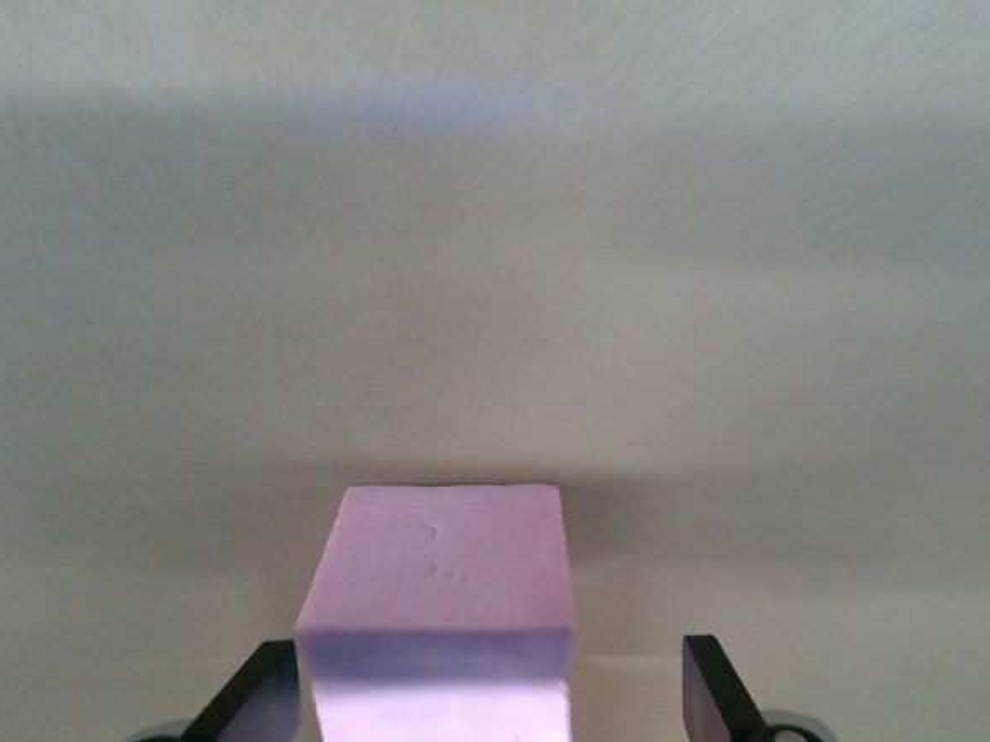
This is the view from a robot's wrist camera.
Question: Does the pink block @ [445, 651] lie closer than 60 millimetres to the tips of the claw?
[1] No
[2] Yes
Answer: 2

